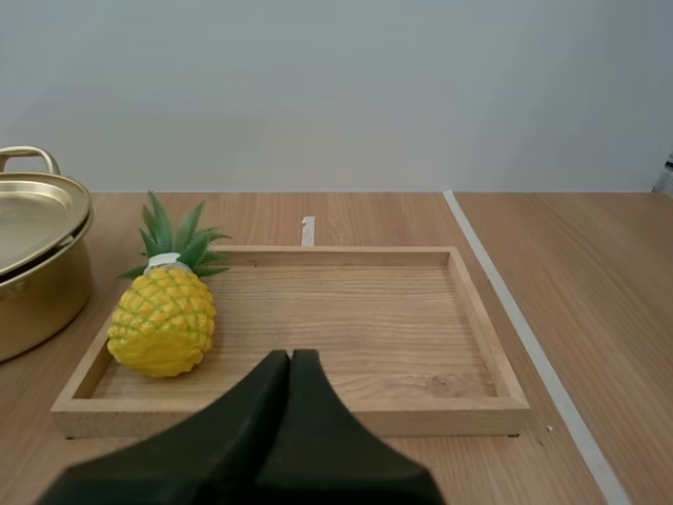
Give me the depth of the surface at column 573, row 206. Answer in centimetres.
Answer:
46.4
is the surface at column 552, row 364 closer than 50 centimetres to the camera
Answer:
yes
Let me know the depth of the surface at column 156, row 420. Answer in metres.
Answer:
0.220
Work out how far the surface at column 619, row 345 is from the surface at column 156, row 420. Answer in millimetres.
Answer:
313
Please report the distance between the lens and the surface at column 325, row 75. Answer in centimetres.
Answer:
40.7
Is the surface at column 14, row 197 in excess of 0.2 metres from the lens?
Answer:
yes
